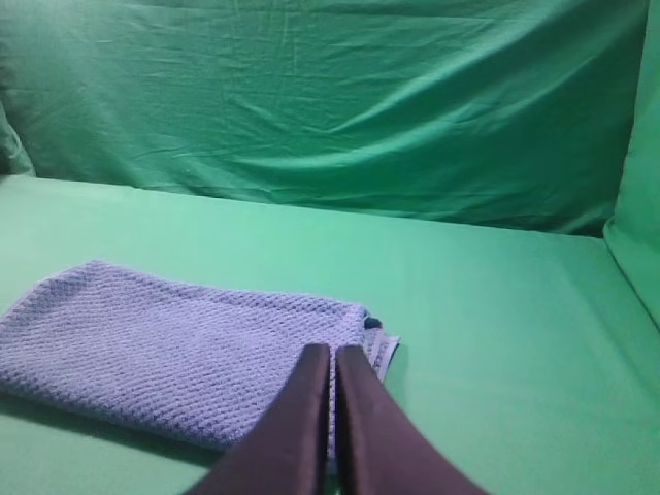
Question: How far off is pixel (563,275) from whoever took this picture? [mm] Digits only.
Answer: 667

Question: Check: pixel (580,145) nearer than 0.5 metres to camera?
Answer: No.

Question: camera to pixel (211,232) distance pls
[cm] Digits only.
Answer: 79.9

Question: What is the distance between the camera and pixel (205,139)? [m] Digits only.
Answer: 0.912

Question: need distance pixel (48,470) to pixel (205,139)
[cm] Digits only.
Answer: 60.5

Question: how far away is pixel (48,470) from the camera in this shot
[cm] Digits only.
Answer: 43.4

